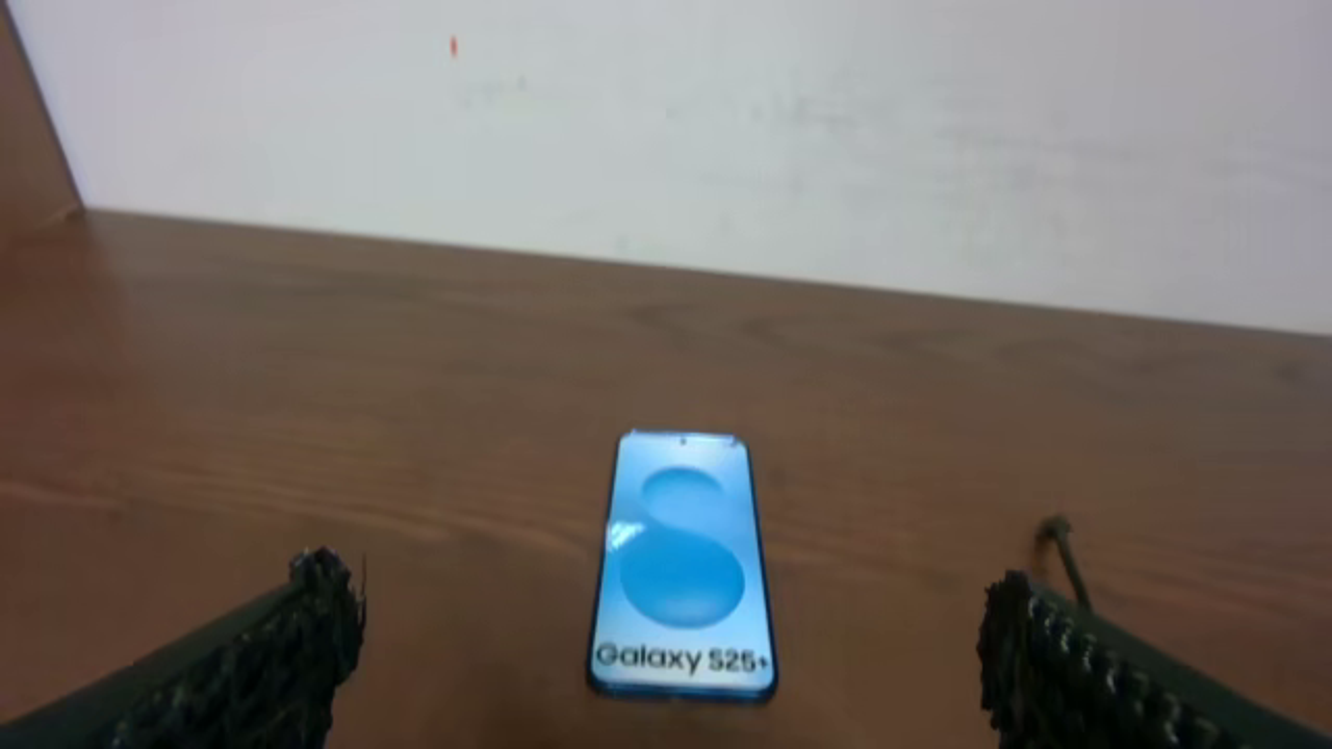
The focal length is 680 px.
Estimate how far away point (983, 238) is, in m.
0.579
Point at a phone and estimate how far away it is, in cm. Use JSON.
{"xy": [681, 623], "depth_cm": 28.0}
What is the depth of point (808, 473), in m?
0.381
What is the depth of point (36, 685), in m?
0.241
